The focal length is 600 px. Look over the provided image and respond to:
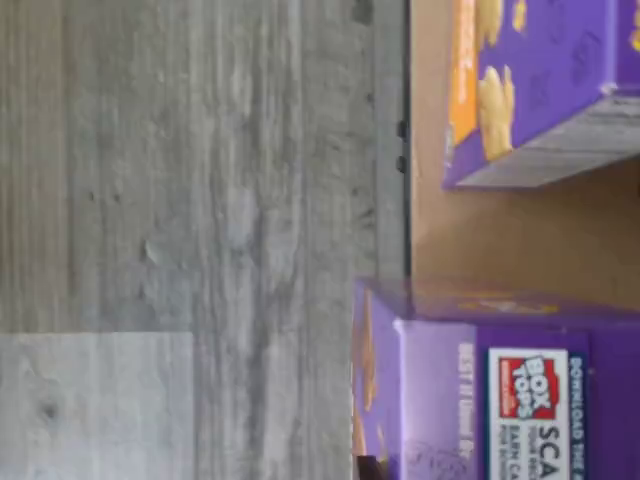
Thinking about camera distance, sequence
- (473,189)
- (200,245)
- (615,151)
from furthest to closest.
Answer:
1. (200,245)
2. (473,189)
3. (615,151)

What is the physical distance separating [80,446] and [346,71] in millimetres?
303

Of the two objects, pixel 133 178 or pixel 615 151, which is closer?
pixel 615 151

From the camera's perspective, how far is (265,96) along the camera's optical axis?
1.310 ft

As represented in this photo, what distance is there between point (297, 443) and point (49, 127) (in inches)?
10.42

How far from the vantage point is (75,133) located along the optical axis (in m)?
0.40

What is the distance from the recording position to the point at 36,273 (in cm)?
40.0

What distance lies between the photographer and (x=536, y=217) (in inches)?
12.98

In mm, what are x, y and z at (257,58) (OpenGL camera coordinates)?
(-47, 127, -399)

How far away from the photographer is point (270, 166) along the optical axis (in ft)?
1.31

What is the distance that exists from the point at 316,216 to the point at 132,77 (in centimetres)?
15.2

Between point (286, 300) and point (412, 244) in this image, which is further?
point (286, 300)

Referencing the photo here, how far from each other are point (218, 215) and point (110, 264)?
78mm

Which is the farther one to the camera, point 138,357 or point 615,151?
point 138,357

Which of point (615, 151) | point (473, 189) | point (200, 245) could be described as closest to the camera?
point (615, 151)

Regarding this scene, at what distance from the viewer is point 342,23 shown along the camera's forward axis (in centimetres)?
39.9

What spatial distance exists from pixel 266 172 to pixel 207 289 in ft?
0.28

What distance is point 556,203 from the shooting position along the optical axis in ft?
1.08

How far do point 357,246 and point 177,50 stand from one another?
175 millimetres

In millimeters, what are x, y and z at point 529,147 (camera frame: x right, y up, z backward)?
(65, 34, -197)

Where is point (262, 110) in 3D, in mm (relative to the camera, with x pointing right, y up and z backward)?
(-44, 93, -399)

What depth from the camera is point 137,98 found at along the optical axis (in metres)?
0.40

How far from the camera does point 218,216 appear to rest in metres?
0.40
